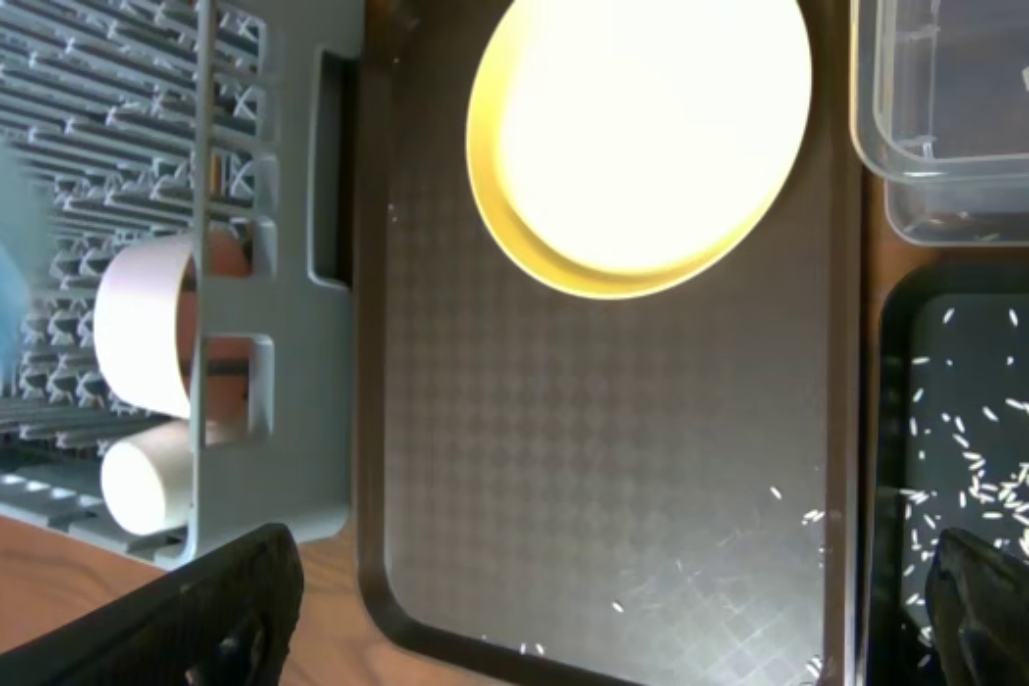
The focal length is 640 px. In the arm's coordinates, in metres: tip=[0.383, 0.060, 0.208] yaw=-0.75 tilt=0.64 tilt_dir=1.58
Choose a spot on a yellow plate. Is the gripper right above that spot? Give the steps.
Yellow plate: pixel (643, 95)
Where the gripper would land: (823, 436)
Gap right in the picture: about -0.088 m
Gap up in the picture: about 0.169 m
Picture right, in the arm's axes = (cos(yaw), sin(yaw)) = (cos(-0.75), sin(-0.75)) = (0.732, -0.682)
Picture up, in the arm's axes = (-sin(yaw), cos(yaw)) = (0.682, 0.732)
Move = gap right * picture right + gap up * picture up = -0.088 * (0.732, -0.682) + 0.169 * (0.682, 0.732) = (0.051, 0.184) m
Goal = tip + move = (0.383, 0.060) + (0.051, 0.184) = (0.434, 0.244) m
Distance to move = sqrt(0.051^2 + 0.184^2) = 0.191 m
Lined up (within 0.02 m)? 0.191 >= 0.02, so no
